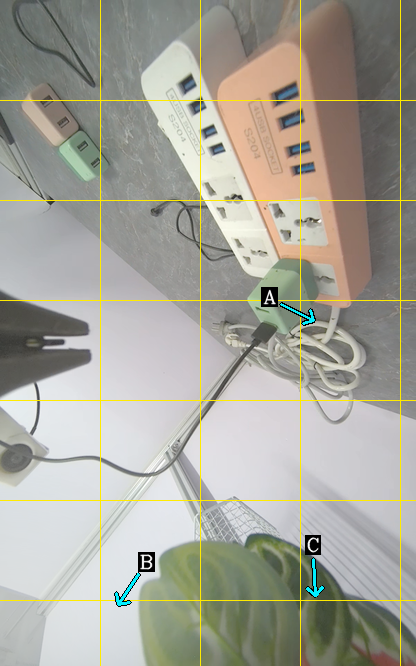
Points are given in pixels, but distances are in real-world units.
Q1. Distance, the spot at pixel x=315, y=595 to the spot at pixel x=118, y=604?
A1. 29in

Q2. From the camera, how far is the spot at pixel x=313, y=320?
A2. Its depth is about 12in.

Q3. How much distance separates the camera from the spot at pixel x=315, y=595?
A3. 4in or so.

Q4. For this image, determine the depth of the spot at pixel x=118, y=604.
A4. Around 22in.

